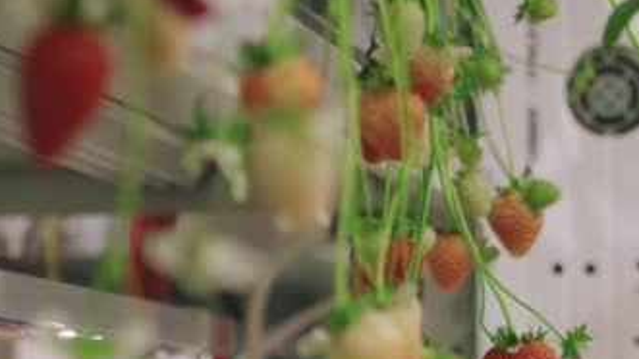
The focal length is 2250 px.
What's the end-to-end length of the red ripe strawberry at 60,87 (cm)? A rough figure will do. 4
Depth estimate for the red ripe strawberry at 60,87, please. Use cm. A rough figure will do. 64
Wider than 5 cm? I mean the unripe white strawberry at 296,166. No
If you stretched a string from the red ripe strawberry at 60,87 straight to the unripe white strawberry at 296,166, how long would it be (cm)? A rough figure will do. 7
